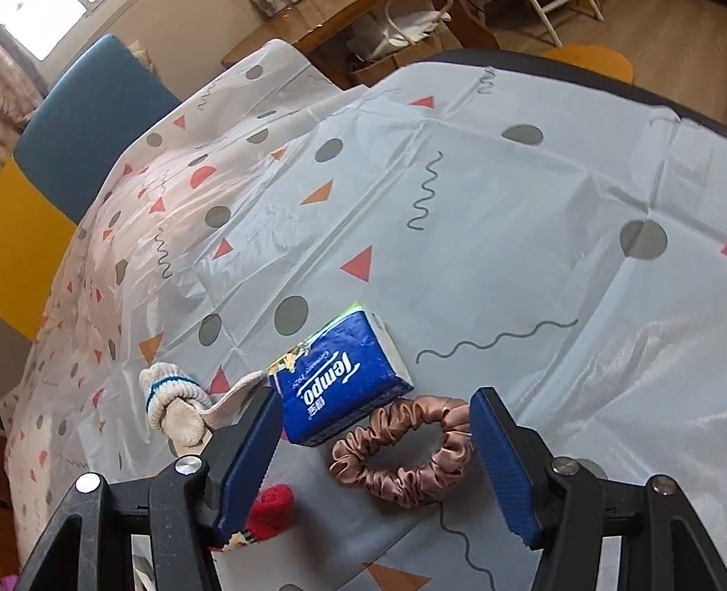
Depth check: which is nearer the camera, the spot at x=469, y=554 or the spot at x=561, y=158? spot at x=469, y=554
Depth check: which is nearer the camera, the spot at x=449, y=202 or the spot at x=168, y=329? spot at x=449, y=202
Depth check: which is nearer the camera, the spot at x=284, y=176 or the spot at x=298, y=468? spot at x=298, y=468
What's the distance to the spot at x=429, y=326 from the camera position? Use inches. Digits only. 8.0
